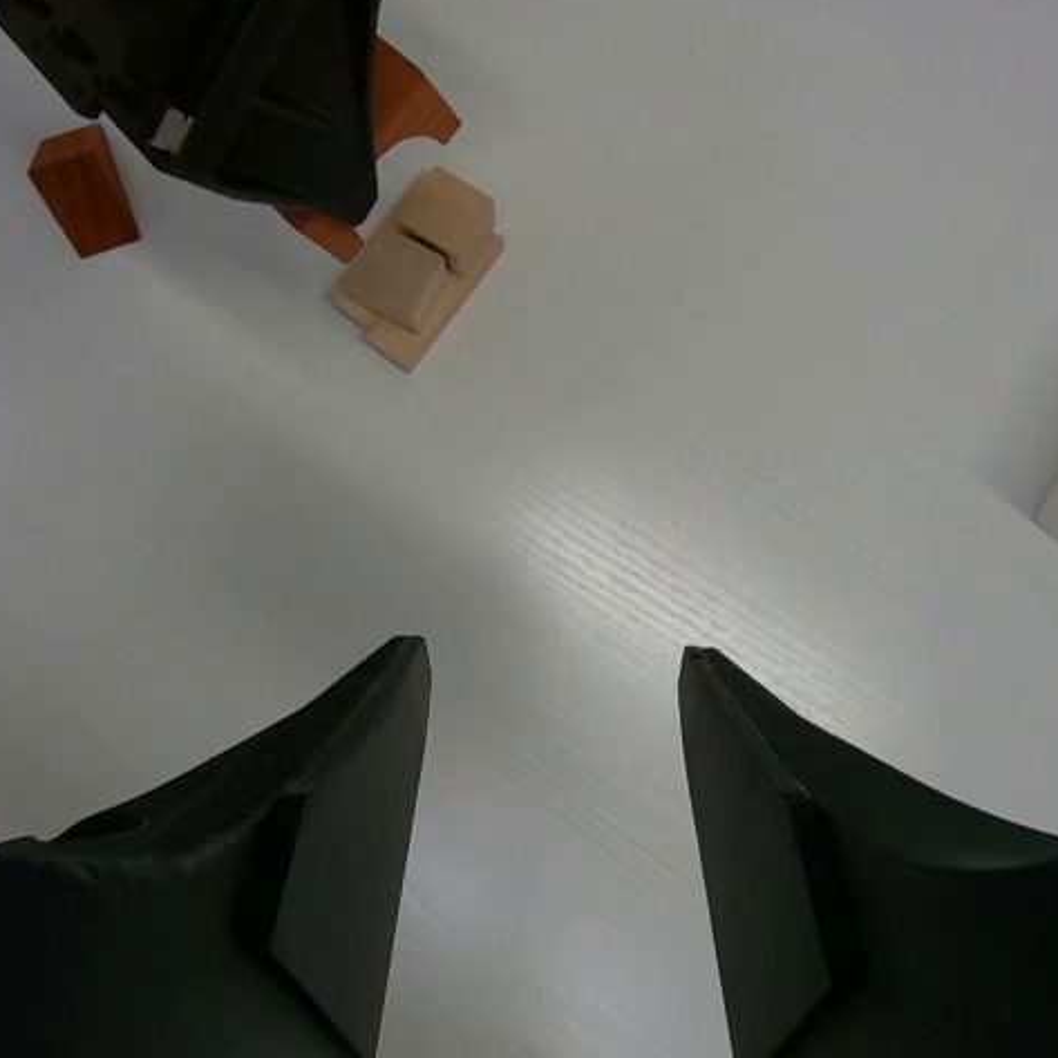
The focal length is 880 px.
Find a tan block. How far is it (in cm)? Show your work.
Position in the image: (394, 276)
Edge pixels: (376, 315), (413, 241)
Size in pixels = √((413 − 376)² + (315 − 241)²) = 83 px
Physical size ≈ 3.7 cm
Depth = focal length × physical size ÷ size in pixels = 880 × 3.7 ÷ 83 = 39.2 cm
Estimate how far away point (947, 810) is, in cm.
7.7
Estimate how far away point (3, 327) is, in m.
0.400
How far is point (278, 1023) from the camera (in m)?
0.072
